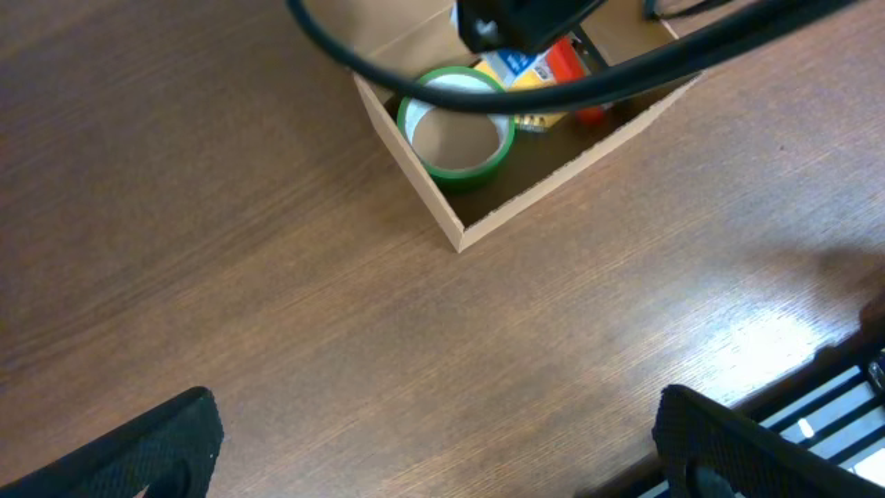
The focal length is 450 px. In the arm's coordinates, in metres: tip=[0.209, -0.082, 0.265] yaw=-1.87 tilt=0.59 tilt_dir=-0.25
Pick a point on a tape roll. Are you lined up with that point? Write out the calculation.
Tape roll: at (459, 78)
Where the gripper would land: (452, 336)
Error right in the picture ~ 0.005 m
Error up in the picture ~ 0.199 m
Picture right, in the arm's axes = (cos(yaw), sin(yaw)) = (cos(-1.87), sin(-1.87)) = (-0.295, -0.956)
Picture up, in the arm's axes = (-sin(yaw), cos(yaw)) = (0.956, -0.295)
Move = error right * picture right + error up * picture up = 0.005 * (-0.295, -0.956) + 0.199 * (0.956, -0.295) = (0.189, -0.063) m
Goal = tip + move = (0.209, -0.082) + (0.189, -0.063) = (0.398, -0.145) m
Length of the move = sqrt(0.189**2 + (-0.063)**2) = 0.199 m
Lined up (within 0.02 m)? 0.199 >= 0.02, so no
